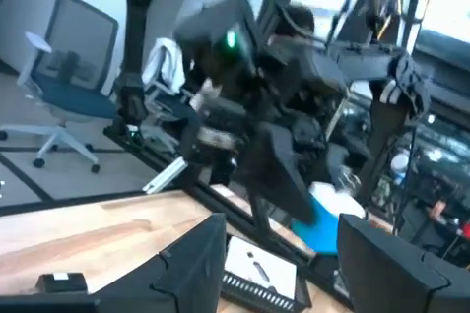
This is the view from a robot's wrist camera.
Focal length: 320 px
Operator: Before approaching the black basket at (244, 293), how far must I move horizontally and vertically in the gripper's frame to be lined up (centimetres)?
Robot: Go 2.8 cm left and 25.9 cm down.
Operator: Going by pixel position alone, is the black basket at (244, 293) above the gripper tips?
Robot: No.
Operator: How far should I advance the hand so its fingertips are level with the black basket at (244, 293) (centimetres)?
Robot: Approx. 26.8 cm.
